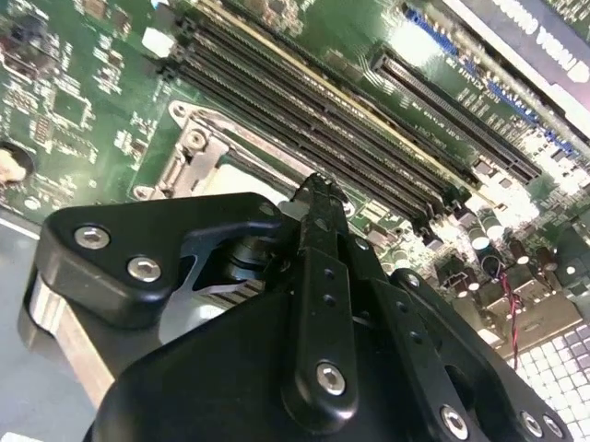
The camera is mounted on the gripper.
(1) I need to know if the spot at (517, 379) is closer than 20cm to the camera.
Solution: Yes
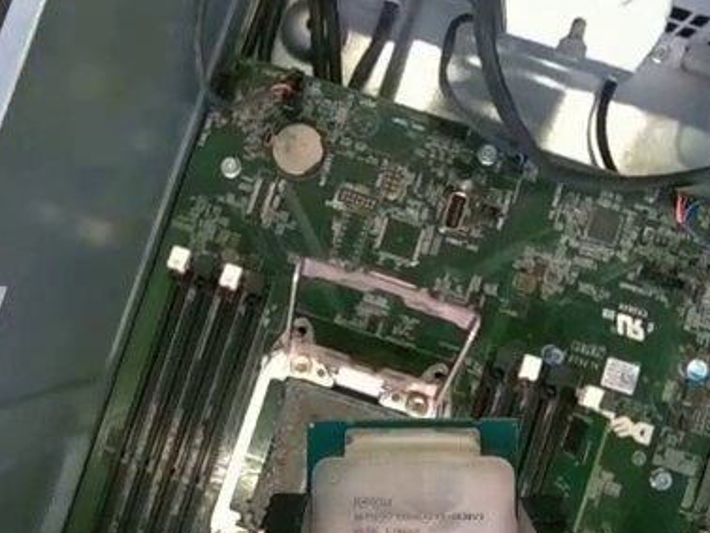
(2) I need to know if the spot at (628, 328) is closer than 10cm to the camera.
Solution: No
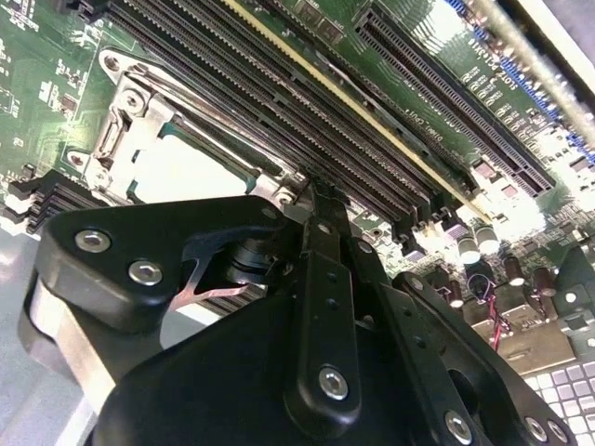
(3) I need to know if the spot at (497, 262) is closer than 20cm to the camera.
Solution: Yes
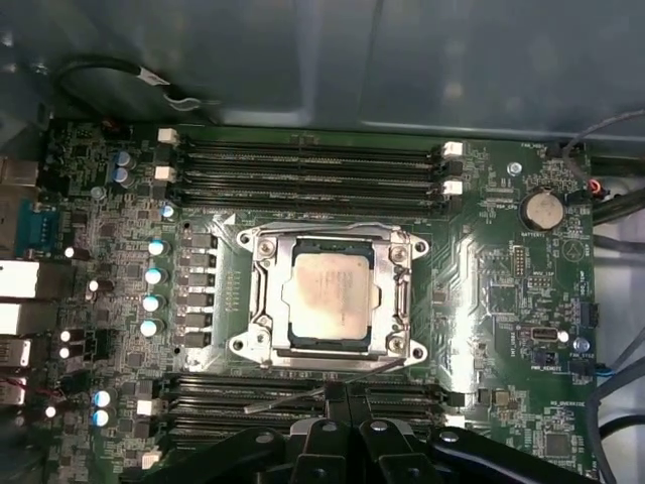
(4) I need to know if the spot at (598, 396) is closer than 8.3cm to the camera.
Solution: No
